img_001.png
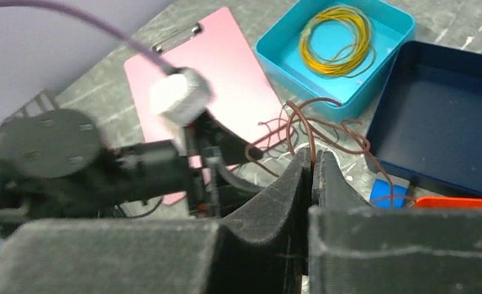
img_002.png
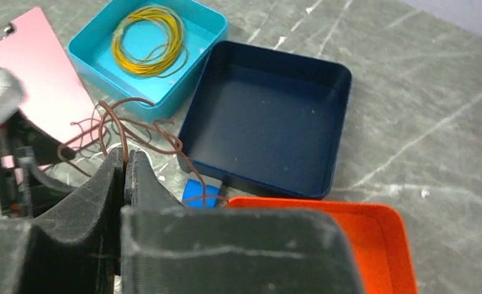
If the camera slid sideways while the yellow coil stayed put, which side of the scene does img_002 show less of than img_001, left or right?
left
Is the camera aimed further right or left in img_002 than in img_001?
right
